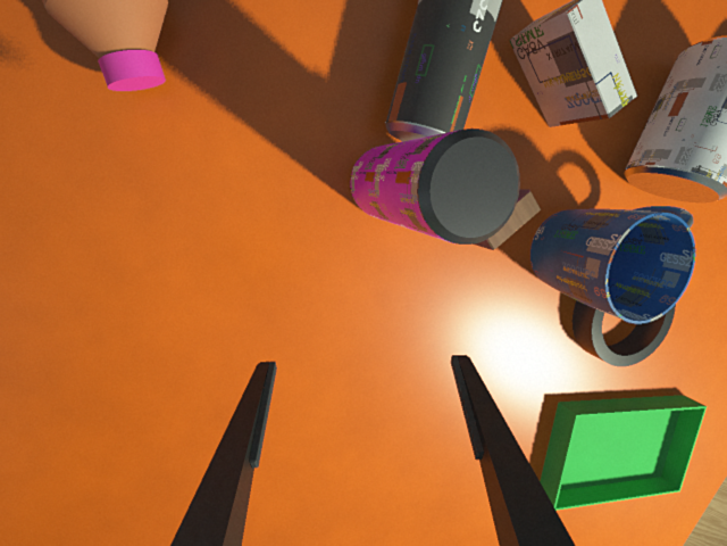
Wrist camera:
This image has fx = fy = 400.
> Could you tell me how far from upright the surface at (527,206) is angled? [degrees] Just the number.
90
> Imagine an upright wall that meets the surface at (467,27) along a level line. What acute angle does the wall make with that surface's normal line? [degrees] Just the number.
2
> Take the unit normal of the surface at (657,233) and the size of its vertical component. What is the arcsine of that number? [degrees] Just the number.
2
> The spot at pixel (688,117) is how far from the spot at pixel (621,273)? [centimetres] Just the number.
12.8
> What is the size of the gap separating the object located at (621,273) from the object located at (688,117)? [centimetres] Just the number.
1.8
